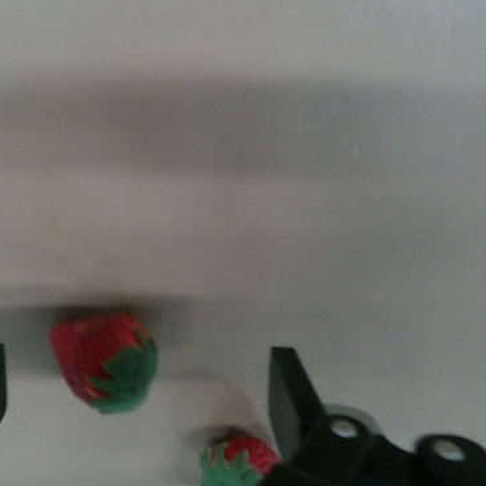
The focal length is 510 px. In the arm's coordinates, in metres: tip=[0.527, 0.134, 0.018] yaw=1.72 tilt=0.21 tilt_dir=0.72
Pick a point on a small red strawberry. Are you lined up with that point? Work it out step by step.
Small red strawberry: pixel (107, 352)
Spot straight below the gripper: (140, 349)
Gap right in the picture ≈ -0.011 m
Gap up in the picture ≈ 0.001 m
Picture right, in the arm's axes = (cos(yaw), sin(yaw)) = (cos(1.72), sin(1.72)) = (-0.149, 0.989)
Picture up, in the arm's axes = (-sin(yaw), cos(yaw)) = (-0.989, -0.149)
Move = gap right × picture right + gap up × picture up = -0.011 × (-0.149, 0.989) + 0.001 × (-0.989, -0.149) = (0.001, -0.011) m
New position = tip + move = (0.527, 0.134) + (0.001, -0.011) = (0.528, 0.123) m
Distance to move = √(0.001² + (-0.011)²) = 0.011 m
Lined up (within 0.02 m)? 0.011 < 0.02, so yes
